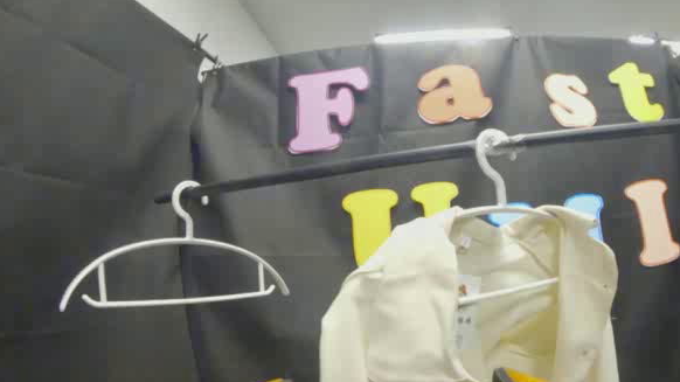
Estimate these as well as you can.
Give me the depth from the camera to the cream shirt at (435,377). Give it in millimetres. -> 260 millimetres
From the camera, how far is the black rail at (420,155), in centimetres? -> 43.3 centimetres
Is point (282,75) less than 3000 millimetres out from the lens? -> Yep
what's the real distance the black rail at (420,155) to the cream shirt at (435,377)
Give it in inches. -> 11.0 inches
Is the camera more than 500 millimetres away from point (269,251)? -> Yep
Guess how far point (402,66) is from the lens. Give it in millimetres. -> 1222 millimetres
